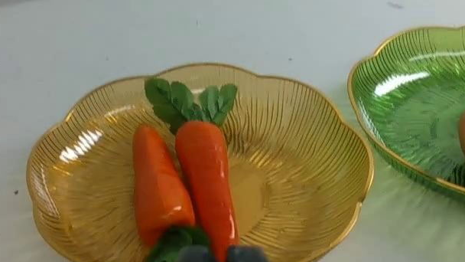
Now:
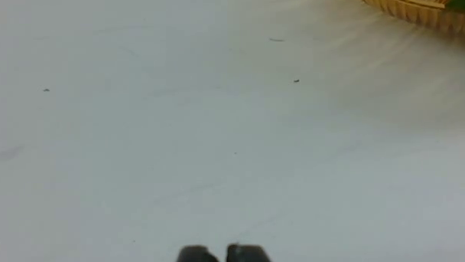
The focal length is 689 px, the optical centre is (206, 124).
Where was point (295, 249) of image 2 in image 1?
out of view
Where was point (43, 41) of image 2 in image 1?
out of view
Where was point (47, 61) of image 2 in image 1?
out of view
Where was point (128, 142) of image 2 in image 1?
out of view
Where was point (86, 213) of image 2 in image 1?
out of view
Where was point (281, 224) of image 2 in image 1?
out of view
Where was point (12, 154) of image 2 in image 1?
out of view
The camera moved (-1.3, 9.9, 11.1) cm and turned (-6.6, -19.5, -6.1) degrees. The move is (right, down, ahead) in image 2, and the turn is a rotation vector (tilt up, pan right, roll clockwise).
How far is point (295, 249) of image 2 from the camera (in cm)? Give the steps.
In image 1: out of view, so can't triangulate
Depth by eye ≈ 26.9 cm
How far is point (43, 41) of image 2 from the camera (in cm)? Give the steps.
In image 1: out of view, so can't triangulate
Depth by eye ≈ 41.0 cm
